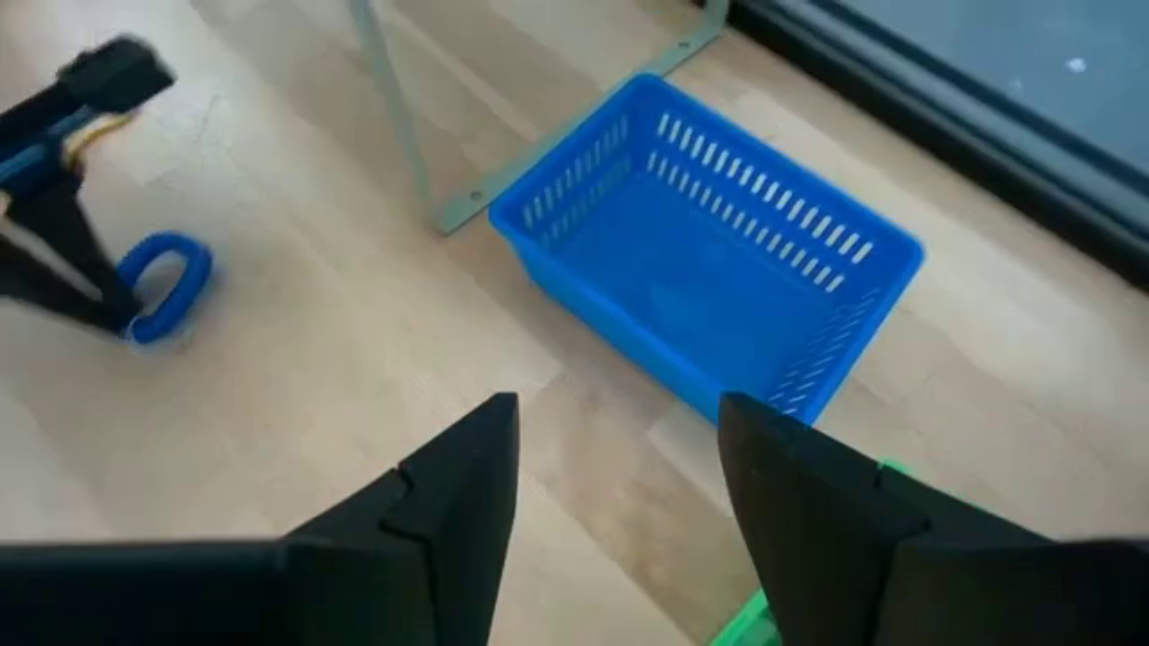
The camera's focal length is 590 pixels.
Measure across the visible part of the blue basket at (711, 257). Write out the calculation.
Actual span ~ 15.2 cm
Edges: (552, 152), (855, 358)
Apparent span = sqrt((855 - 552)**2 + (358 - 152)**2) = 366 px
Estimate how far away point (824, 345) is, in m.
0.253
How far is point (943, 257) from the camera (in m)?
0.309
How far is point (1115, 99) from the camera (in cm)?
36.2
